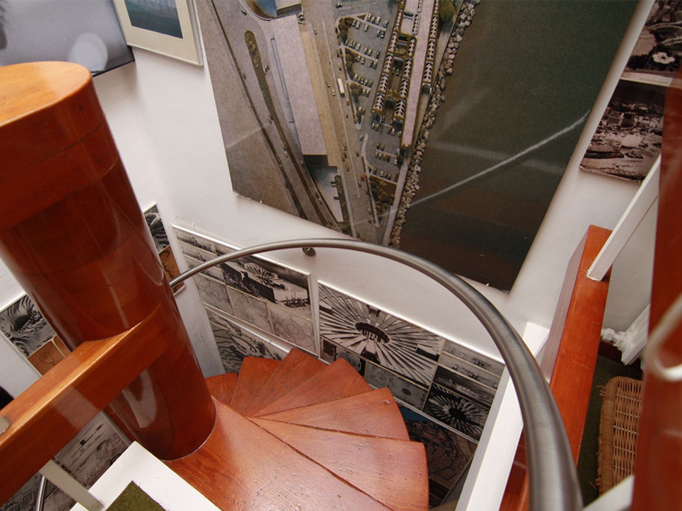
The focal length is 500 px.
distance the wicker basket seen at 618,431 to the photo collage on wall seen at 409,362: 2.5 feet.
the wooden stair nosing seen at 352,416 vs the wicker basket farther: The wooden stair nosing.
